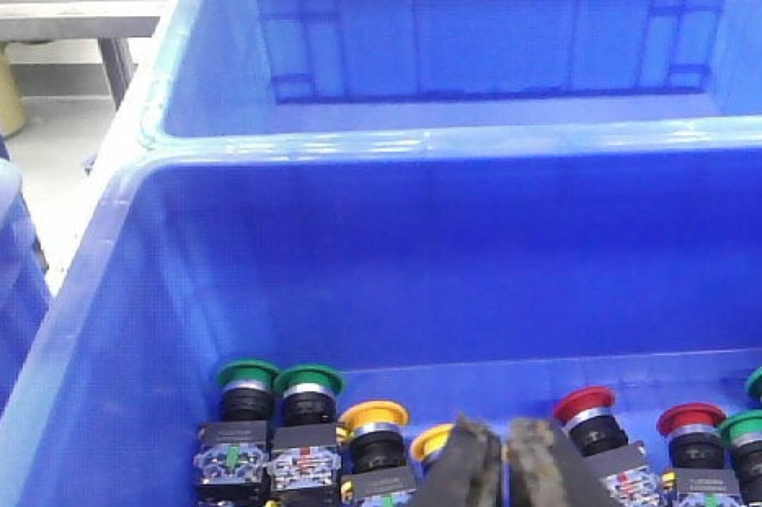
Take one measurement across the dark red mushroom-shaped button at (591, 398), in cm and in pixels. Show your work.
Real size ≈ 3.5 cm
Edges: (554, 413), (612, 391)
Size in the image = √((612 − 554)² + (413 − 391)²) = 62 px
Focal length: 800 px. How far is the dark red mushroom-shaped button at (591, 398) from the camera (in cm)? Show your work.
Distance from the camera = focal length × real size / size in the image = 800 × 3.5 / 62 = 45.2 cm
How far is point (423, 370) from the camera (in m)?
0.491
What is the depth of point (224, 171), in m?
0.382
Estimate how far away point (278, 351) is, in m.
0.470
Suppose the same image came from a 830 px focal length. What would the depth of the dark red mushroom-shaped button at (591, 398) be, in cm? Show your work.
Distance from the camera = focal length × real size / size in the image = 830 × 3.5 / 62 = 46.9 cm
